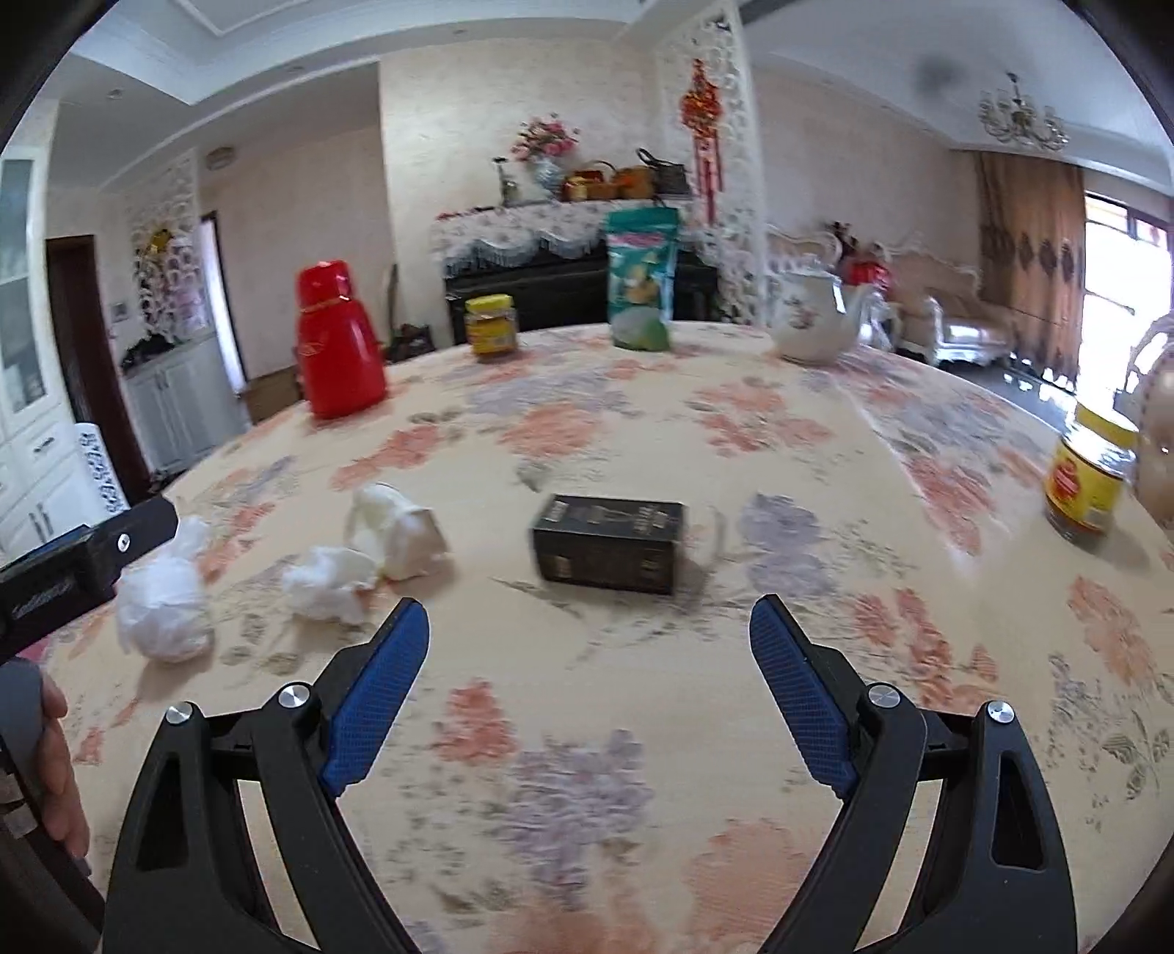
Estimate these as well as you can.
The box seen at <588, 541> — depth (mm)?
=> approximately 246 millimetres
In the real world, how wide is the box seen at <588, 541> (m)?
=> approximately 0.052 metres
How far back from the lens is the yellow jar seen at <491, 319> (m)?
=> approximately 0.719 metres
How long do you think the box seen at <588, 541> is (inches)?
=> approximately 3.3 inches
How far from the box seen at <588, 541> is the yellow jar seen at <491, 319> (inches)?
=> approximately 23.3 inches
